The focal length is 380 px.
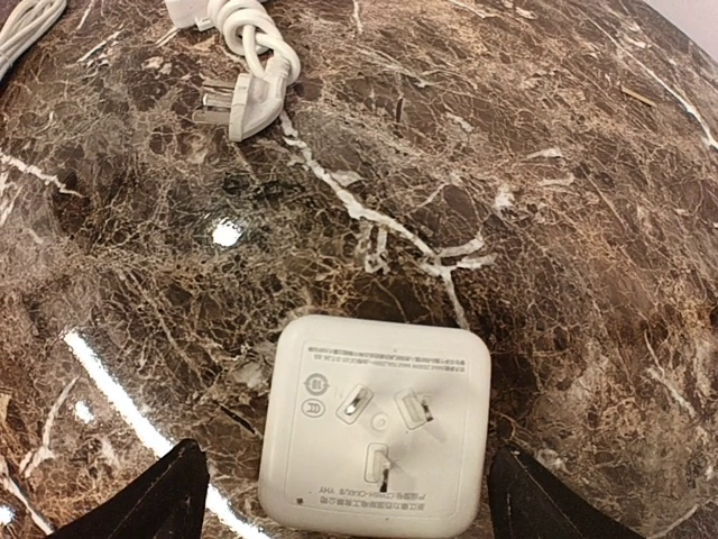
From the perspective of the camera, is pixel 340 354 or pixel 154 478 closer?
pixel 154 478

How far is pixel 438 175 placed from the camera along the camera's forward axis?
0.567 feet

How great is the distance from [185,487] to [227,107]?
0.561ft

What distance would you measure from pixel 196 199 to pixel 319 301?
77 millimetres

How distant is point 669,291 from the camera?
15.6 cm

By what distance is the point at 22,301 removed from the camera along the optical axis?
0.157m

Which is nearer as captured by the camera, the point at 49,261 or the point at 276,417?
the point at 276,417

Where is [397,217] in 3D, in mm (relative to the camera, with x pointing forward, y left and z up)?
(167, -22, 23)

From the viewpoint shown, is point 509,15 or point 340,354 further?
point 509,15

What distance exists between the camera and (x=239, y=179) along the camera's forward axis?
0.174 metres

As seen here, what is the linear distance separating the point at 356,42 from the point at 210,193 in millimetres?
124

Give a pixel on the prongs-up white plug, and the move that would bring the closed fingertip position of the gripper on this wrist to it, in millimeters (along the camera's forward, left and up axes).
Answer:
(376, 432), offset (-7, -6, 13)

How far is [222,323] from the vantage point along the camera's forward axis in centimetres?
15.4

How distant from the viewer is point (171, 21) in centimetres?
21.3

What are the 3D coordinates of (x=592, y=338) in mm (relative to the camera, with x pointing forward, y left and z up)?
(150, -112, -31)

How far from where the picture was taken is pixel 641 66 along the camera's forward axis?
20.3 centimetres

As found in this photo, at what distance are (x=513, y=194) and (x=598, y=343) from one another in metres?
0.081

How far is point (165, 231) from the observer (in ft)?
0.547
